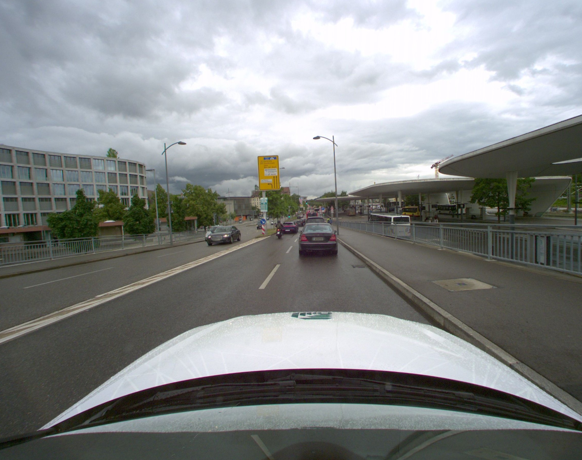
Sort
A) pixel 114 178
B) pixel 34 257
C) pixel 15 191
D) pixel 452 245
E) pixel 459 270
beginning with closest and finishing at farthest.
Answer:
1. pixel 459 270
2. pixel 452 245
3. pixel 34 257
4. pixel 15 191
5. pixel 114 178

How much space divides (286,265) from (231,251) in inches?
214

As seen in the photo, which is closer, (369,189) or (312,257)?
(312,257)

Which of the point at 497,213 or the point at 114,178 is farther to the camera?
the point at 114,178

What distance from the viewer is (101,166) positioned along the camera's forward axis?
74.0m

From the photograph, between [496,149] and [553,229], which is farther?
[553,229]

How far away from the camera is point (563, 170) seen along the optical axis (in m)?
19.9

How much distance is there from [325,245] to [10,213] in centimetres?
8142

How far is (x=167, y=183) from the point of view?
21464 mm

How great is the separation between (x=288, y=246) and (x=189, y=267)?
21.4 feet

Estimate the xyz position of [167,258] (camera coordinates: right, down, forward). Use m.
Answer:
(-5.86, 1.33, 12.37)

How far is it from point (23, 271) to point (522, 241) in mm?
16641

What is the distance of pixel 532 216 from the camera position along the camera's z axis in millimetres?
47116

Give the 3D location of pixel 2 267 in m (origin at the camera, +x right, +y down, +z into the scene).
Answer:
(-12.06, 1.54, 11.42)

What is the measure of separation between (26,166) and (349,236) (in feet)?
267

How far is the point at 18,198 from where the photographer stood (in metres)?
61.3

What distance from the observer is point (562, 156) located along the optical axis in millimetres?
11501

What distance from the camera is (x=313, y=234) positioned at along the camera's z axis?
32.7 feet

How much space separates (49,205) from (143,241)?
66324 mm

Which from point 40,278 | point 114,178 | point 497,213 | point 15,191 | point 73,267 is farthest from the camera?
point 114,178

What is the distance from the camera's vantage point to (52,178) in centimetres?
6698

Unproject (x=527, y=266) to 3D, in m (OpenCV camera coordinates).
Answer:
(5.52, 0.84, 5.41)

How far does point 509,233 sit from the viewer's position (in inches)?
224
